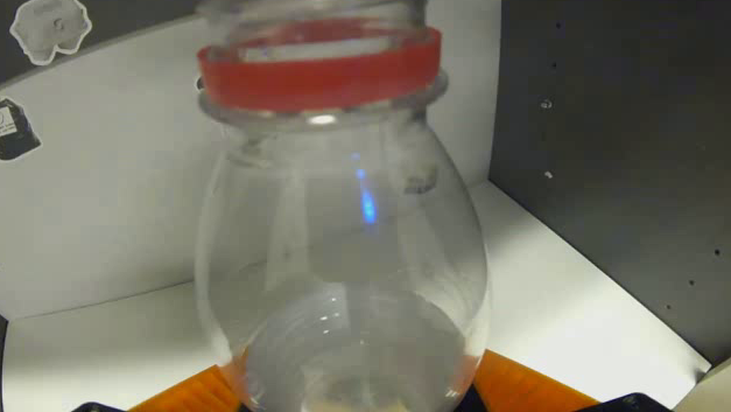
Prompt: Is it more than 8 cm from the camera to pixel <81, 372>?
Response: yes

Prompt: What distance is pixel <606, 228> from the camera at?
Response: 22 cm

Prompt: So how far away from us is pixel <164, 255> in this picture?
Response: 25 cm

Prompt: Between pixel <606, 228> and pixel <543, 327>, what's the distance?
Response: 9 cm

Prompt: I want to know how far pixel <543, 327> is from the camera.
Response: 22 cm

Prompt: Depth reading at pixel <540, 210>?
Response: 28 cm

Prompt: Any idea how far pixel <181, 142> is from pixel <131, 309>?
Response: 17 cm

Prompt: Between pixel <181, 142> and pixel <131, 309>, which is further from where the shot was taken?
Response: pixel <131, 309>

